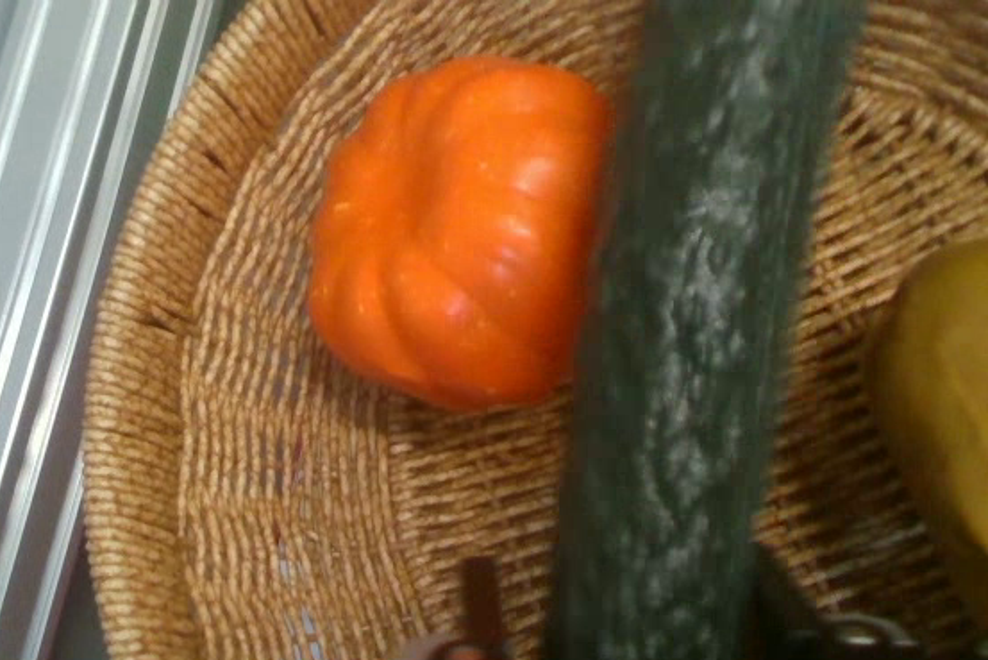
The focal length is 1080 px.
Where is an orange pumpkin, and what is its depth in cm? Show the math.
Location: (461, 222)
Edges: (422, 400), (488, 57)
Size in pixels = √((488 - 422)² + (400 - 57)²) = 349 px
Actual size ≈ 7.2 cm
Distance from the camera = focal length × actual size / size in pixels = 1080 × 7.2 / 349 = 22.3 cm
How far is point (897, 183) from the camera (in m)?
0.249
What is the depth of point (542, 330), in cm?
21.3
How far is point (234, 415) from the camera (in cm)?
25.7
